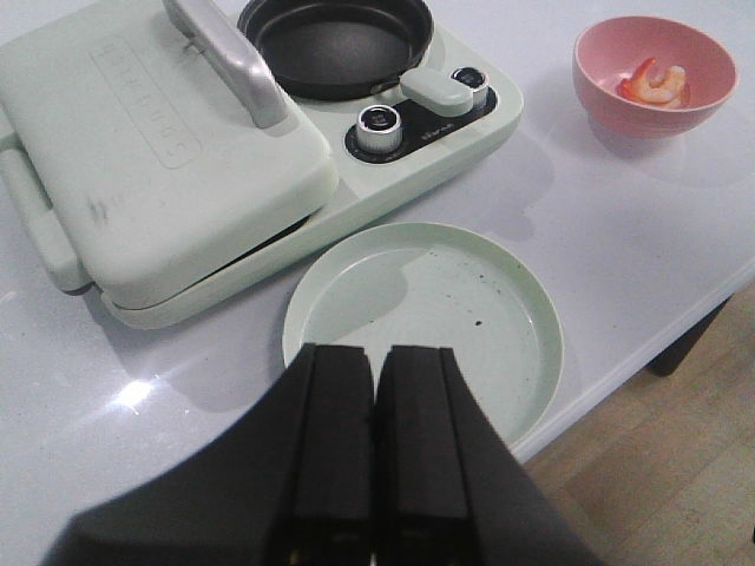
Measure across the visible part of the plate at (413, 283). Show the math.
Actual size ≈ 18.2 cm
Opposite edges: (307, 271), (561, 364)
Apparent size = √((561 − 307)² + (364 − 271)²) = 270 px
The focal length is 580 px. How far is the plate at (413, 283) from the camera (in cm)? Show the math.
Depth = focal length × actual size / apparent size = 580 × 18.2 / 270 = 39.1 cm
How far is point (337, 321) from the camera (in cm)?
40.5
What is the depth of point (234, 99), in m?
0.383
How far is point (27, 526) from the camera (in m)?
0.334
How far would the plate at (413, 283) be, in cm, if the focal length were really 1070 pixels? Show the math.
Depth = focal length × actual size / apparent size = 1070 × 18.2 / 270 = 72.1 cm
